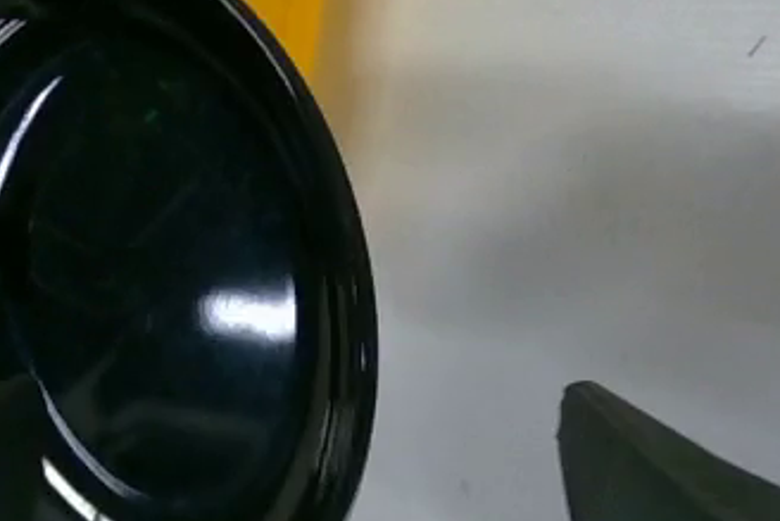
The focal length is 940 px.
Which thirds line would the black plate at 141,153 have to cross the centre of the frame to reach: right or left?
right
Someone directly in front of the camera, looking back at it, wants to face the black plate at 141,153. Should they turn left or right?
right
